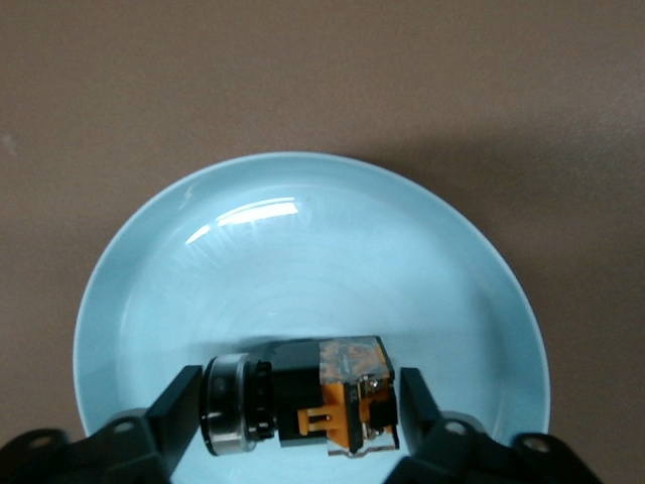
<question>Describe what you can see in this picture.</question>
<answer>A round, light blue plate sits on a plain brown surface. Two black gripper fingers reach in from the bottom edge, on either side of a small part with black, silver, orange and clear sections. Light reflects off the upper left of the plate, and a soft shadow falls to its right.</answer>
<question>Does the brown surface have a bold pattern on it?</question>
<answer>No, it is a mostly plain brown with no bold pattern.</answer>
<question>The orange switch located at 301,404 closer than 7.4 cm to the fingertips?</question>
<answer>Yes.</answer>
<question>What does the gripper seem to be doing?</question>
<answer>It seems to be picking up or setting down a small electrical-looking part over a plate.</answer>
